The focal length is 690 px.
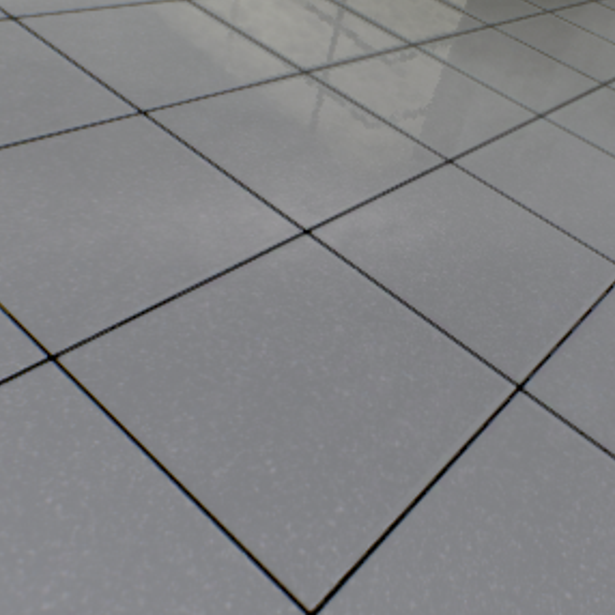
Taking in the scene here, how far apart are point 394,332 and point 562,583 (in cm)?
46

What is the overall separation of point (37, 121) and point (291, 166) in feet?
1.65

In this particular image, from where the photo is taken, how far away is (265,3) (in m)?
2.16

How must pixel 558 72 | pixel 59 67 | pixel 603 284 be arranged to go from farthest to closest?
pixel 558 72, pixel 59 67, pixel 603 284

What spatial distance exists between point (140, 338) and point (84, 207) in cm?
33

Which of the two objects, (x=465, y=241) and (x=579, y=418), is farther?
(x=465, y=241)

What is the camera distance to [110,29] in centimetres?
183

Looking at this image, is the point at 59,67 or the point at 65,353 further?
the point at 59,67

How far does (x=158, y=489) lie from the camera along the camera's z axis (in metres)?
0.93

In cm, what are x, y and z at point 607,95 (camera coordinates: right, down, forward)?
(102, -72, 215)

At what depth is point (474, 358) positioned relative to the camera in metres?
1.16

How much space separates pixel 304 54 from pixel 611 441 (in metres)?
1.37

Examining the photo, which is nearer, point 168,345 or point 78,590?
point 78,590

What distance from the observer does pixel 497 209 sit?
151cm

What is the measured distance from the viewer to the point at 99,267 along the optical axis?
1.19 m

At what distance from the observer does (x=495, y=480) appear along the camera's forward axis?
1.00m

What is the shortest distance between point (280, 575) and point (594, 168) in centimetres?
137

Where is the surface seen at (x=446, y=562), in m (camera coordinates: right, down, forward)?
(0.18, 0.32, 0.90)

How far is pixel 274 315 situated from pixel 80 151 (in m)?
0.55

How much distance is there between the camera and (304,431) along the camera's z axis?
1017mm

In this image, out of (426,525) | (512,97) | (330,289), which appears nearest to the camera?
(426,525)

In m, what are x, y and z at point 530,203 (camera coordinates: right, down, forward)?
(0.53, -0.25, 1.56)

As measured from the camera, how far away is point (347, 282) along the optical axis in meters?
1.26
